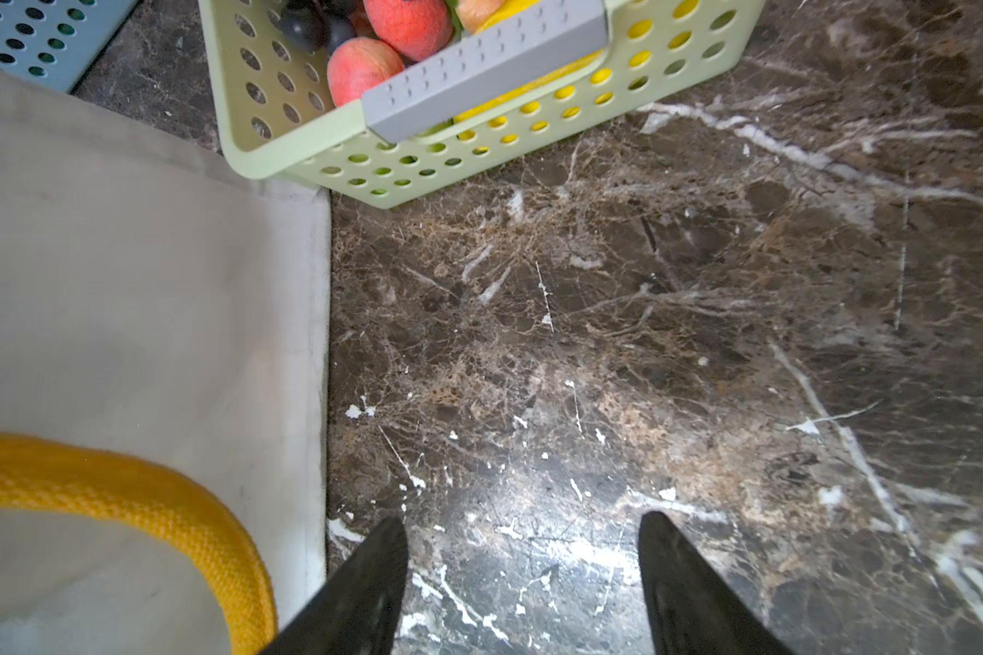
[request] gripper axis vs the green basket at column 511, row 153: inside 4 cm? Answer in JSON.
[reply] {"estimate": false}
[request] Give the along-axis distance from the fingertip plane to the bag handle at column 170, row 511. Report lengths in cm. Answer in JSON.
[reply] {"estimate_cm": 2.2}
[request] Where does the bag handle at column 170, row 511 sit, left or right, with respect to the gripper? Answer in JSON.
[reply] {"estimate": "left"}
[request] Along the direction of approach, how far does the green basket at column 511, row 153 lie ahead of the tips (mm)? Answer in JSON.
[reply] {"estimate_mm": 137}
